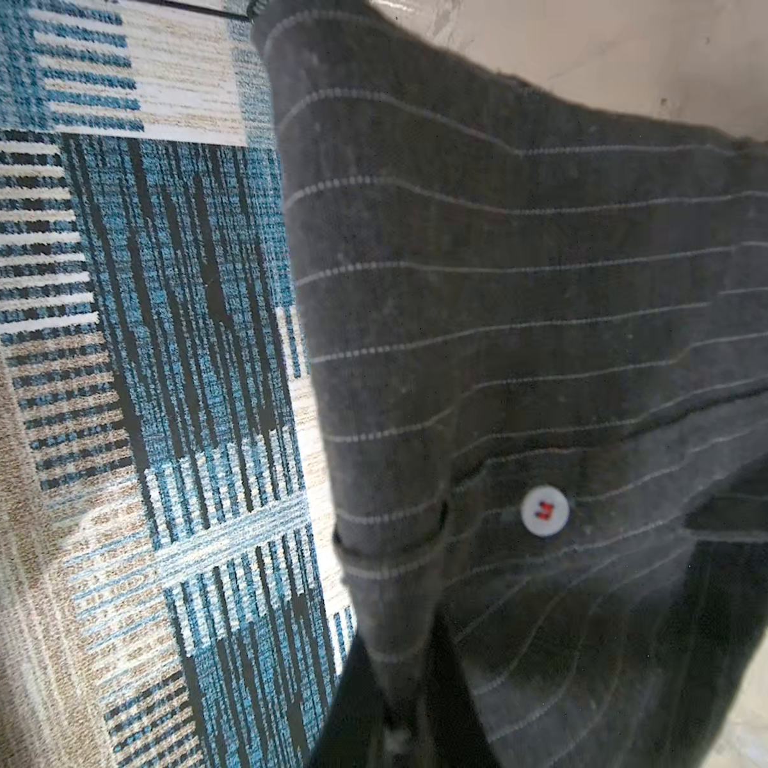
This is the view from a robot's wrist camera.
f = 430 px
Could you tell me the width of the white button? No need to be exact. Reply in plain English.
Just about 11 mm.
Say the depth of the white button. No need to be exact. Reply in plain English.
I'd estimate 101 mm.
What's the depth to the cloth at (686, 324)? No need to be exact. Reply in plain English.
104 mm or so.
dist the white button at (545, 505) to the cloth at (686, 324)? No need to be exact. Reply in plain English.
About 54 mm, straight-line.
